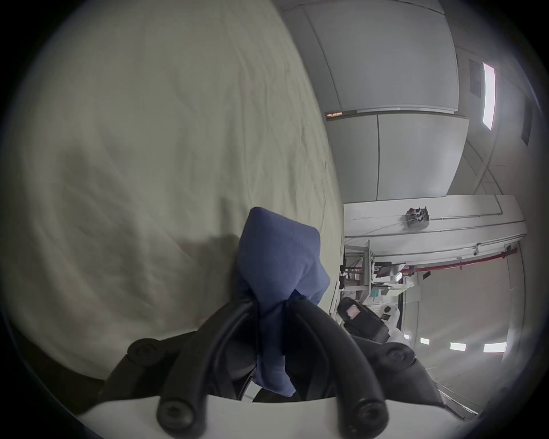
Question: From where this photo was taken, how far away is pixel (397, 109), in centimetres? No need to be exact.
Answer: 91 centimetres

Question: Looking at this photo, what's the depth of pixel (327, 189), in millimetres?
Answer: 537 millimetres

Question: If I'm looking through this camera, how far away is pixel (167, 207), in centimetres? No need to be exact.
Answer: 8 centimetres

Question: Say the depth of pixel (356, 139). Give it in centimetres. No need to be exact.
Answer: 128 centimetres

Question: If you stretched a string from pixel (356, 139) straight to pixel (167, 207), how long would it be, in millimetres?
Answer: 1645 millimetres

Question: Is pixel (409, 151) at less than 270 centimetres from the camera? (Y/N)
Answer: Y

